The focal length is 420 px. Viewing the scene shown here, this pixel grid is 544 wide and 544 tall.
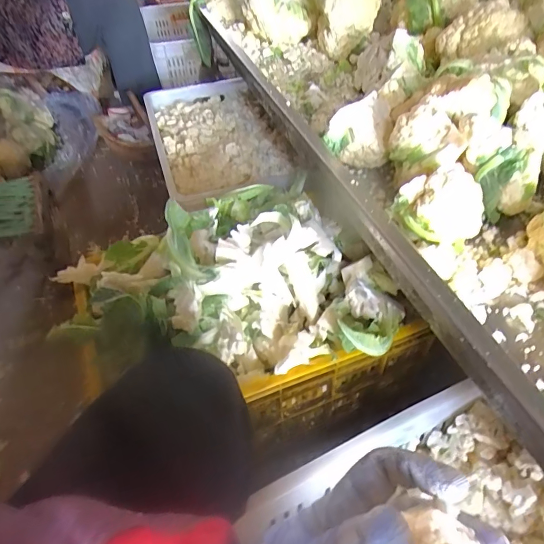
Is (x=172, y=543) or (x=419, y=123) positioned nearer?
(x=172, y=543)

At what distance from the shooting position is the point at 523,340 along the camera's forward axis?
0.395 metres

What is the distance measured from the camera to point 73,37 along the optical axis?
1.322 meters

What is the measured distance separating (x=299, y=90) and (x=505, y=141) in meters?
0.401

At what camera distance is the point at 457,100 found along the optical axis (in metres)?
0.528

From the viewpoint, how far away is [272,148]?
917 millimetres

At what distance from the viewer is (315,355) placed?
538 millimetres

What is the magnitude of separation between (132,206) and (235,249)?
717 mm

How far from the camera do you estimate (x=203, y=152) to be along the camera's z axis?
92.9cm

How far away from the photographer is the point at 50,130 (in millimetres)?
1462

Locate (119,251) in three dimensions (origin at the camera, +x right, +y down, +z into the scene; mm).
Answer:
(-242, -32, 661)

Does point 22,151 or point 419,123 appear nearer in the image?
point 419,123

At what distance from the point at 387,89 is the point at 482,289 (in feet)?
1.108

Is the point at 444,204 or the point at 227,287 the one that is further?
the point at 227,287

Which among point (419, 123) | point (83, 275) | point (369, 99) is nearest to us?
point (419, 123)

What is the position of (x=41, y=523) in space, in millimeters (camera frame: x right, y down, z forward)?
(-135, 147, 244)

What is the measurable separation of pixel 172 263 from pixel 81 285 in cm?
17.1

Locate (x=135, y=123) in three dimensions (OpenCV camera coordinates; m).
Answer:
(-0.445, -0.487, 1.365)

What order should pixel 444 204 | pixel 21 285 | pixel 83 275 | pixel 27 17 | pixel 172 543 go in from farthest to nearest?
pixel 27 17, pixel 21 285, pixel 83 275, pixel 444 204, pixel 172 543

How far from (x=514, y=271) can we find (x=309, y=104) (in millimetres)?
446

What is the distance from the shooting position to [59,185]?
1.434m

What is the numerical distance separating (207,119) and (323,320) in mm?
684

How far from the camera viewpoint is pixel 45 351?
850mm
